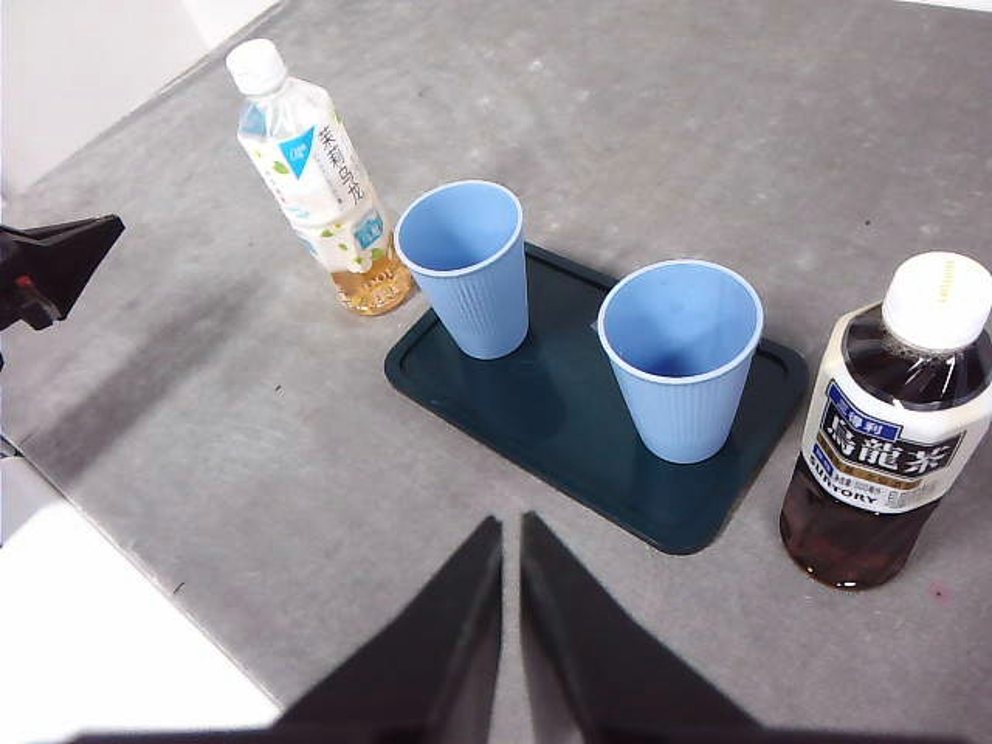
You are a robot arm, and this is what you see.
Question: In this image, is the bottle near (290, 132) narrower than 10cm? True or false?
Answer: true

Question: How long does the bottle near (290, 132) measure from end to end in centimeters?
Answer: 20.8

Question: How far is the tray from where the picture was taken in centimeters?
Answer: 47.7

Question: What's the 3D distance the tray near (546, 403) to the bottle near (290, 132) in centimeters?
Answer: 23.5

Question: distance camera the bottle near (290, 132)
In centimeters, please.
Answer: 42.1

